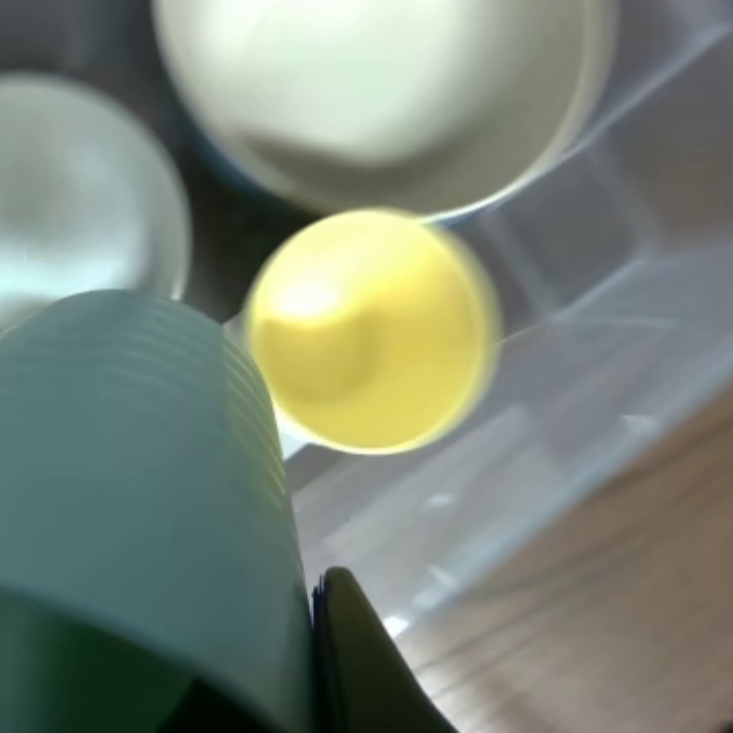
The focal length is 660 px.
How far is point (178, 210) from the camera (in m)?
0.25
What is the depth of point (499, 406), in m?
0.34
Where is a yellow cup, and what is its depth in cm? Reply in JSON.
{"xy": [373, 324], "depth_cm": 27.5}
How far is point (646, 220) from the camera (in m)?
0.35
